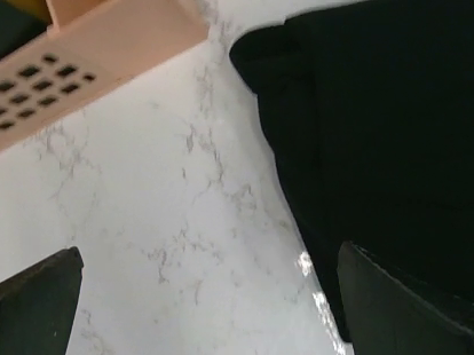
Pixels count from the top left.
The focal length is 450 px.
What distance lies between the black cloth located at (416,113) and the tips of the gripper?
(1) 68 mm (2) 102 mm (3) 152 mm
(3)
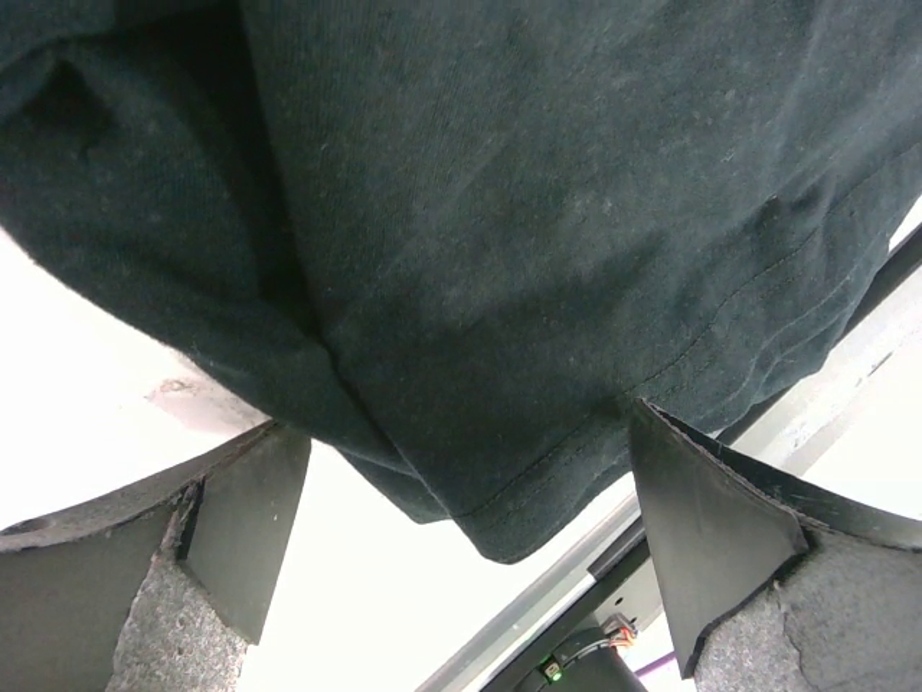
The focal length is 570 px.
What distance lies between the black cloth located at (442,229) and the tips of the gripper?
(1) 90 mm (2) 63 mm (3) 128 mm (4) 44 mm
(2)
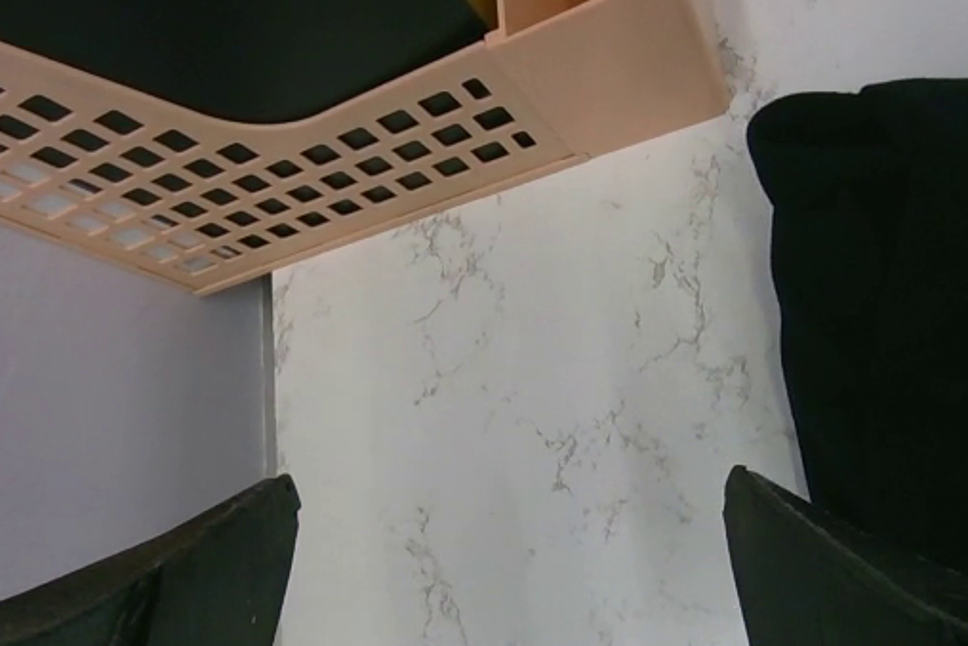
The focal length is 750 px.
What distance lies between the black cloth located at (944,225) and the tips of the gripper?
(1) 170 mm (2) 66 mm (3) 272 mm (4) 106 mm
(1)
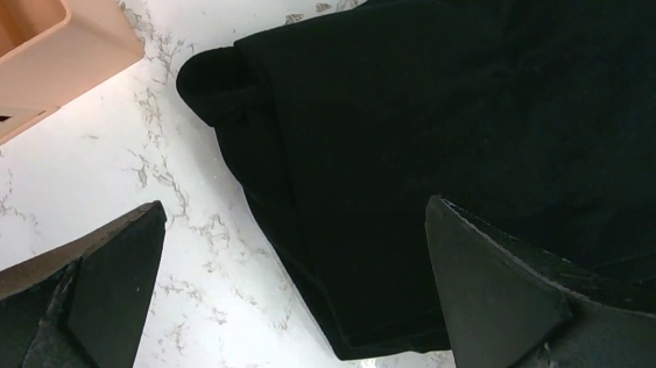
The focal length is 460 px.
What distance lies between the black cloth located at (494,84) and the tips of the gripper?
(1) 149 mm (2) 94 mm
(1)
